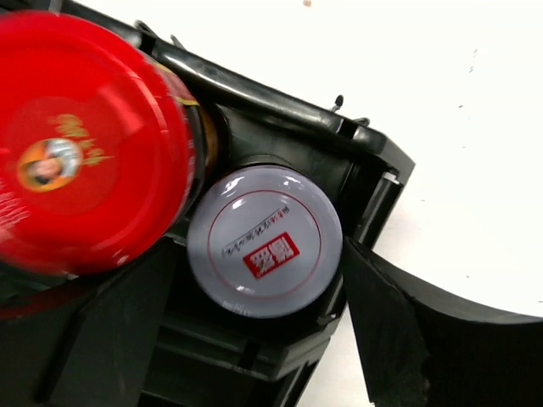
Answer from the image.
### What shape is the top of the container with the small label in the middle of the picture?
Its top is round, like a flat disc.

### For this image, determine the depth of the spot at (265, 242). In centimetres, please.
~13.0 centimeters

### Need the closer of the spot at pixel (159, 308) and the spot at pixel (411, 242) to the camera.
The spot at pixel (159, 308)

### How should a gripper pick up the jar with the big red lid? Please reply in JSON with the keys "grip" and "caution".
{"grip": "Close evenly around the sides of the jar, just below or around the lid, and lift straight up", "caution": "Avoid twisting the lid or knocking the neighbouring container"}

### What depth does the camera see the spot at pixel (439, 270) at in centimetres?
~24.0 centimeters

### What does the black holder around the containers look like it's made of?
It looks like it's made of shiny black plastic.

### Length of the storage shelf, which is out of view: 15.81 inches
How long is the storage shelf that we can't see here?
The storage shelf is 15.81 inches long.

